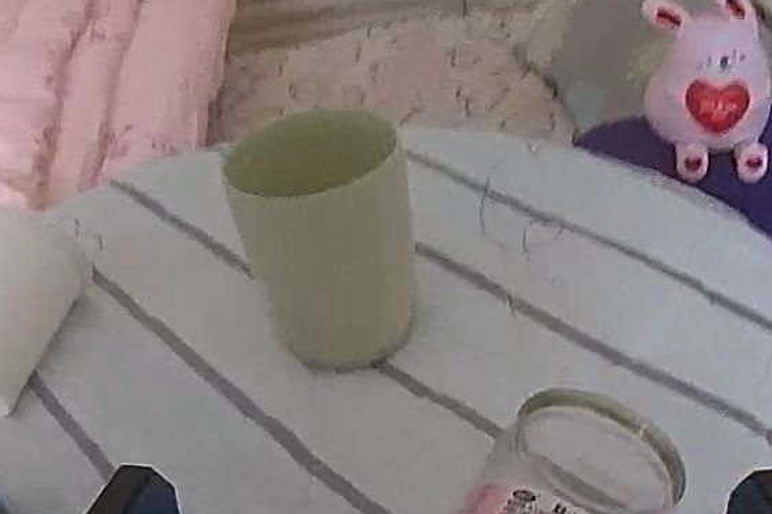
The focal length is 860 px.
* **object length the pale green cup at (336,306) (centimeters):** 11.4
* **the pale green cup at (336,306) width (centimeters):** 6.8
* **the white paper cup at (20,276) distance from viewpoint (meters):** 0.373
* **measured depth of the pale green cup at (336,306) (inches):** 13.9
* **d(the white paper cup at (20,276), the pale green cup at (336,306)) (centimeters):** 15.9
